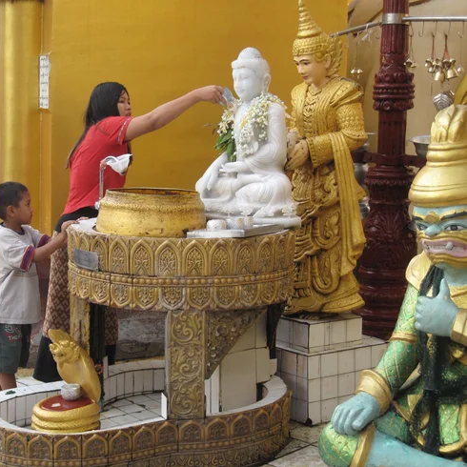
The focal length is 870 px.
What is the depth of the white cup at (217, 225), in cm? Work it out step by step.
Edges: (206, 225), (226, 224)
True size ≈ 9.3 cm
Size in pixels = √((226 - 206)² + (225 - 224)²) = 20 px
Distance = focal length × true size / size in pixels = 870 × 9.3 / 20 = 404.6 cm
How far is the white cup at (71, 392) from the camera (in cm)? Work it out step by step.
Edges: (60, 391), (81, 391)
True size ≈ 9.5 cm
Size in pixels = 81 - 60 = 21 px
Distance = focal length × true size / size in pixels = 870 × 9.5 / 21 = 393.6 cm
